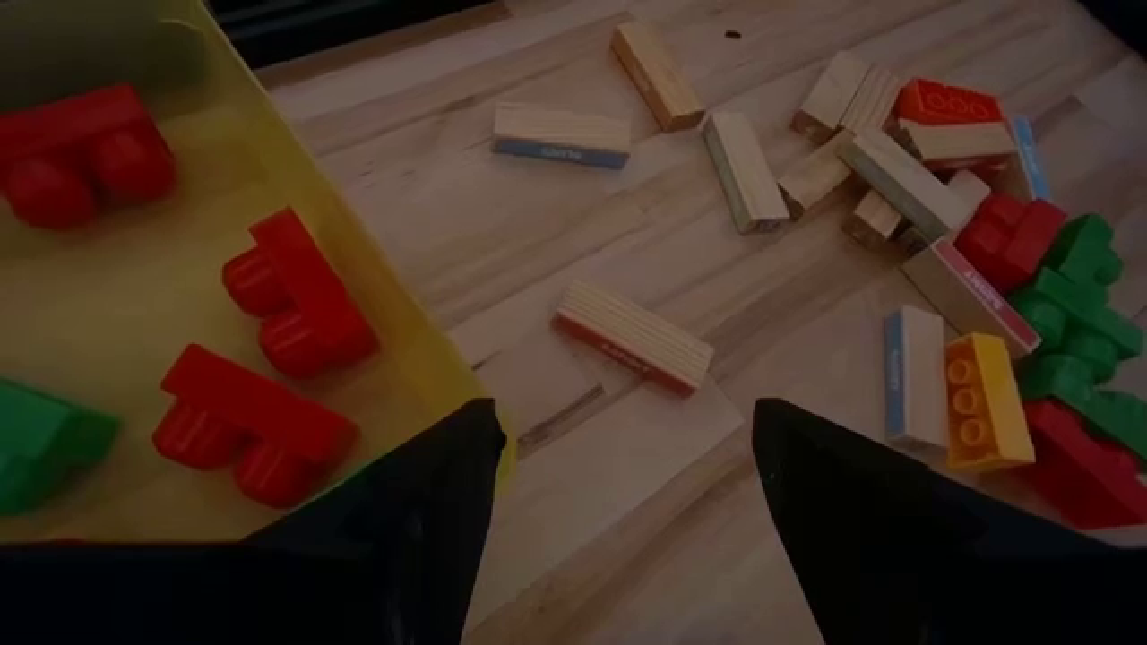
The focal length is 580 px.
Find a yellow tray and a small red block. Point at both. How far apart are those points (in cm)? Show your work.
Yellow tray: pixel (113, 296), depth ≈ 24.3 cm
Small red block: pixel (280, 280), depth ≈ 23.3 cm
Difference in the image plane ≈ 7.6 cm
Depth difference = 24.3 - 23.3 = 1.0 cm
Straight-line distance = √(difference in the image plane² + depth difference²) = √(7.6² + 1.0²) = 7.7 cm
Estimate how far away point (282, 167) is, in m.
0.267
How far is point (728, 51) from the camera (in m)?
0.389
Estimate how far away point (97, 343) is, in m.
0.234
